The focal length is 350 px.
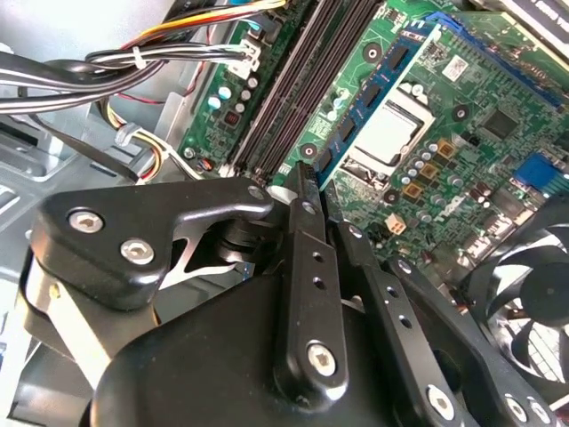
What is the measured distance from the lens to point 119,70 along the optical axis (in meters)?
0.173

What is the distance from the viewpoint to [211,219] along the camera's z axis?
10.0 centimetres

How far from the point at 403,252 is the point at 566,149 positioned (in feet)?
0.443

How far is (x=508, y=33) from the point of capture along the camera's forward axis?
15.9 cm

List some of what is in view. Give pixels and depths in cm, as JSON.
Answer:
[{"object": "fan", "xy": [532, 302], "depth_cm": 19.9}]

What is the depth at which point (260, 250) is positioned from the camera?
0.116 metres

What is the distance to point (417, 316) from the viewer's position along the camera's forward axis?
10.4cm

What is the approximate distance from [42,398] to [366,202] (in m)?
0.235

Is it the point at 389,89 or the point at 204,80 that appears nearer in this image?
the point at 389,89

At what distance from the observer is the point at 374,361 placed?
3.12 inches

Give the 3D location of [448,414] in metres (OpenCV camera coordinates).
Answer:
(0.030, 0.037, 0.064)

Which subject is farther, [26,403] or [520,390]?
[26,403]

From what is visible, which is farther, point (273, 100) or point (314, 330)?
point (273, 100)

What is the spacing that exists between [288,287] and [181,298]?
236mm

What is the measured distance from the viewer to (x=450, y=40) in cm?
21.3

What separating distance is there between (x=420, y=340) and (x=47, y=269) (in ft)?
0.272

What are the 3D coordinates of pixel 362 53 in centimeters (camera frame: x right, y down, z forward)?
(4.9, -9.7, 21.7)

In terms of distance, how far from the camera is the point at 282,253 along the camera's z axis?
10.7 cm
